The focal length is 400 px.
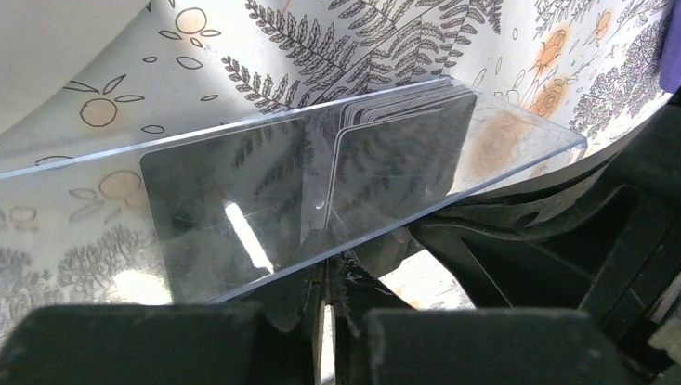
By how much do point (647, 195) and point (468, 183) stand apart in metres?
0.046

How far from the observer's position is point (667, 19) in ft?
0.877

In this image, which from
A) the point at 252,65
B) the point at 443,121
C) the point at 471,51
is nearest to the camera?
the point at 252,65

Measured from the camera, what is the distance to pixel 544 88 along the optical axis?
22.6 cm

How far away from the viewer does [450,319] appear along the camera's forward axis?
0.034 m

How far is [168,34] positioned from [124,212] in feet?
0.180

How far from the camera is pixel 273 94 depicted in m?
0.128

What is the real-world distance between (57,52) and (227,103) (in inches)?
1.76

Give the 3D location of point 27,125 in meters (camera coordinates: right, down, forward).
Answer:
(-0.076, -0.016, 0.094)

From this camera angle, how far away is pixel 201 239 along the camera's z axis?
0.135m

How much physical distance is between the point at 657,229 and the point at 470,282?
0.307 feet

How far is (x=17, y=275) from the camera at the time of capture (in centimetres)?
11.2

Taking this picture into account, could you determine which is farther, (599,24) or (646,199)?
(599,24)

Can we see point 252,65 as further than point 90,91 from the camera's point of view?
Yes

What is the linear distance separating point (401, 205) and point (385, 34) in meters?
0.070

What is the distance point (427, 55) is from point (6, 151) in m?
0.139

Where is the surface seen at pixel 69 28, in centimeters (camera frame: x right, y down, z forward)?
(-6.0, -3.6, 8.5)

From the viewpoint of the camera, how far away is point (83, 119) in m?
0.100

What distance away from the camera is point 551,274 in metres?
0.117

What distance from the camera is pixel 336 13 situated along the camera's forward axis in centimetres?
12.5

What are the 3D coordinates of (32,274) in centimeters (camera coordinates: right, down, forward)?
(-9.0, 2.4, 11.4)

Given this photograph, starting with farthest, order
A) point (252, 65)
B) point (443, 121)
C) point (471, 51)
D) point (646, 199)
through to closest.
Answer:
point (471, 51), point (443, 121), point (252, 65), point (646, 199)
